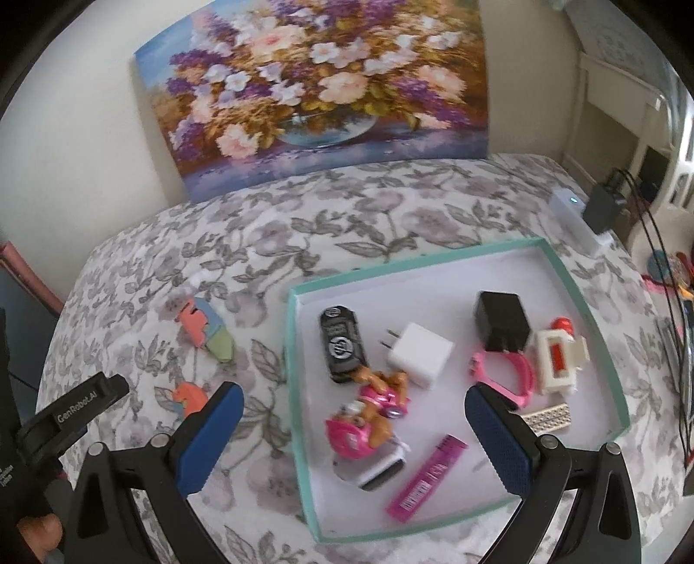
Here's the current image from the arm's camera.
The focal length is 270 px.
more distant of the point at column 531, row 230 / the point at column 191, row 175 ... the point at column 191, row 175
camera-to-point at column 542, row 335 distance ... 18.7 cm
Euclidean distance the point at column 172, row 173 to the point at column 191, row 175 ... 12.3 cm
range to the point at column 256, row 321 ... 28.1 cm
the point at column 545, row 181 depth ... 34.4 cm
